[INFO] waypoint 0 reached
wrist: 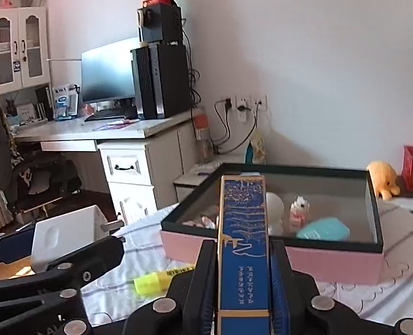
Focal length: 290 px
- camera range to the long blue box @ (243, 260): 0.10 m.
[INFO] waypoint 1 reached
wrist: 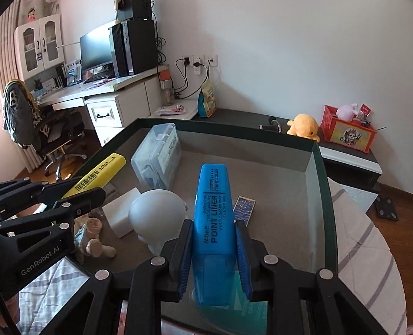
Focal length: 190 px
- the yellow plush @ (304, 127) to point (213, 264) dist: 0.96 m.
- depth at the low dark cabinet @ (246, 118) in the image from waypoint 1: 1.14 m.
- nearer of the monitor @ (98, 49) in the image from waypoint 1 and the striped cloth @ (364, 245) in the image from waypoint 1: The striped cloth.
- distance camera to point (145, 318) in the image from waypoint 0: 0.07 m.
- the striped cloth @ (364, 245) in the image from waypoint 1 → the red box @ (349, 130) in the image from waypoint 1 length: 0.97 m.
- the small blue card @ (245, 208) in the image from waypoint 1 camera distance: 0.19 m.
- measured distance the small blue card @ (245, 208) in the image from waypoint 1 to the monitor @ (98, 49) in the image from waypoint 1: 1.65 m.
